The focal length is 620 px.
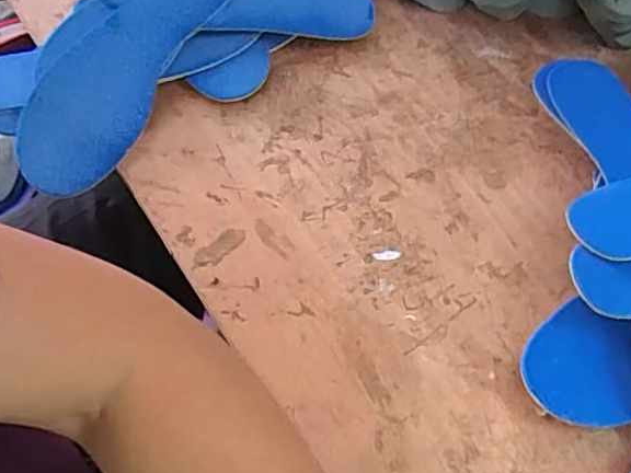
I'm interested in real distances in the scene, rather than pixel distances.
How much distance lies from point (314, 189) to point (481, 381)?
175mm

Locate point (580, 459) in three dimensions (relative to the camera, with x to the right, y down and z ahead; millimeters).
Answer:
(157, 131, 376)

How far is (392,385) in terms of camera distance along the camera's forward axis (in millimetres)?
391

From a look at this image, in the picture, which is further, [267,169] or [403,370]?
[267,169]

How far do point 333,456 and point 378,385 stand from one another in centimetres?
5.0

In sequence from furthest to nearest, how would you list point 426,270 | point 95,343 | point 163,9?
point 163,9 > point 426,270 > point 95,343

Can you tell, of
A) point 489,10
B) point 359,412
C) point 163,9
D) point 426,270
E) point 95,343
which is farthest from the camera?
point 489,10

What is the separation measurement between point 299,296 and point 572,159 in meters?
0.244

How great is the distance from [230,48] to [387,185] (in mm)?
174

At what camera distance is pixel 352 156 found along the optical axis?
18.70 inches

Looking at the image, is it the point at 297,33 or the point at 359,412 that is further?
the point at 297,33

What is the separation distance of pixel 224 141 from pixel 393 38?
184 millimetres

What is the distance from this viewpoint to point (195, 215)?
0.441 meters

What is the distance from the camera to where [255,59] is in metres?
0.507

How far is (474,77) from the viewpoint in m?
0.521

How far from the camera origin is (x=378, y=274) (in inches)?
16.83

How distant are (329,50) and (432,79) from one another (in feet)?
0.301

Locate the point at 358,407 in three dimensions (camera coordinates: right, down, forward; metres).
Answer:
(0.026, 0.103, 0.383)

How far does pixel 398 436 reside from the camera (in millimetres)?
377

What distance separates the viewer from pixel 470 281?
0.429 m

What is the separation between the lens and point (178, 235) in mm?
432

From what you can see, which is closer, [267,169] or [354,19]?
[267,169]

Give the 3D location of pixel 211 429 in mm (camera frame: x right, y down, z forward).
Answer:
(-44, 82, 275)
